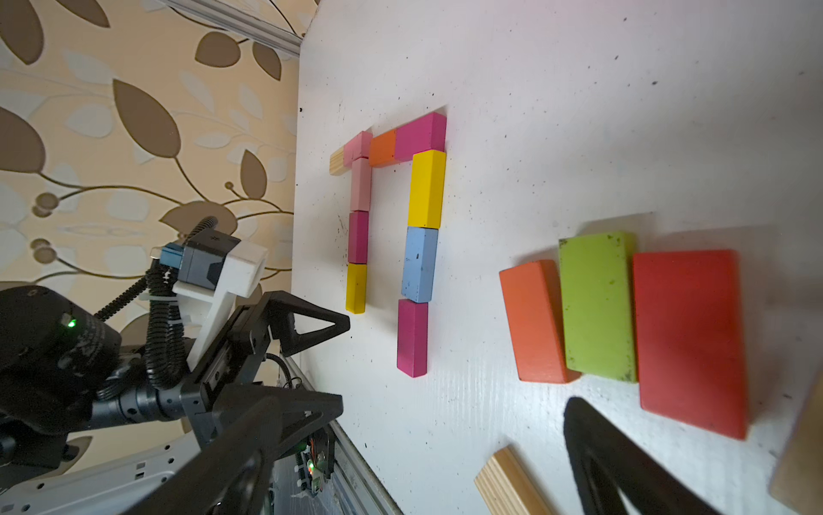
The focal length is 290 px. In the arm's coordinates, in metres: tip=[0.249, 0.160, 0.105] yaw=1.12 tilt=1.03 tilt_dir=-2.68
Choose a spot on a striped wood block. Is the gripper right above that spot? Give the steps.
Striped wood block: at (508, 486)
Going straight down, the gripper lands at: (557, 369)
Offset right in the picture ~ -0.033 m
Offset up in the picture ~ -0.072 m
Picture right, in the arm's axes = (cos(yaw), sin(yaw)) = (cos(1.12), sin(1.12)) = (0.436, 0.900)
Picture up, in the arm's axes = (-sin(yaw), cos(yaw)) = (-0.900, 0.436)
Move = offset right * picture right + offset up * picture up = -0.033 * (0.436, 0.900) + (-0.072) * (-0.900, 0.436) = (0.050, -0.061) m
New position = tip + move = (0.249, 0.160) + (0.050, -0.061) = (0.299, 0.099) m
Distance to move = sqrt(0.050**2 + (-0.061)**2) = 0.079 m
Lined up (within 0.02 m)? 0.079 >= 0.02, so no
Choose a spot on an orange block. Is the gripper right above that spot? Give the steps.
Orange block: at (533, 321)
Going straight down, the gripper lands at: (557, 369)
Offset right in the picture ~ -0.011 m
Offset up in the picture ~ 0.021 m
Picture right, in the arm's axes = (cos(yaw), sin(yaw)) = (cos(1.12), sin(1.12)) = (0.436, 0.900)
Picture up, in the arm's axes = (-sin(yaw), cos(yaw)) = (-0.900, 0.436)
Move = offset right * picture right + offset up * picture up = -0.011 * (0.436, 0.900) + 0.021 * (-0.900, 0.436) = (-0.024, -0.001) m
New position = tip + move = (0.249, 0.160) + (-0.024, -0.001) = (0.225, 0.159) m
Distance to move = sqrt((-0.024)**2 + (-0.001)**2) = 0.024 m
Lined up (within 0.02 m)? 0.024 >= 0.02, so no
